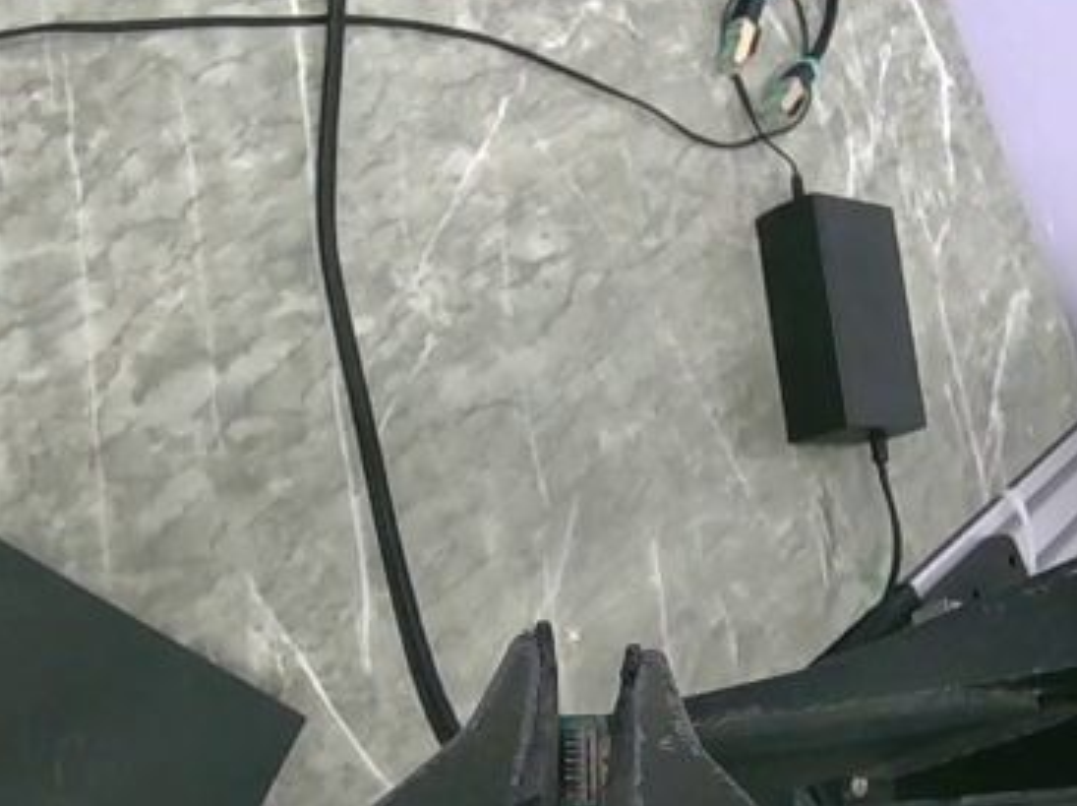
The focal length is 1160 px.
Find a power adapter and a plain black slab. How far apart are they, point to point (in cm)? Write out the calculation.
Power adapter: at (827, 246), depth: about 49.7 cm
Plain black slab: at (28, 724), depth: about 28.7 cm
Difference in the image plane: about 28.8 cm
Depth difference = 49.7 - 28.7 = 21.0 cm
Total distance = sqrt(difference in the image plane^2 + depth difference^2) = sqrt(28.8^2 + 21.0^2) = 35.6 cm
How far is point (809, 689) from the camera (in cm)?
17.0
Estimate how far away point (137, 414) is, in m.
0.34
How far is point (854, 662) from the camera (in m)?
0.17
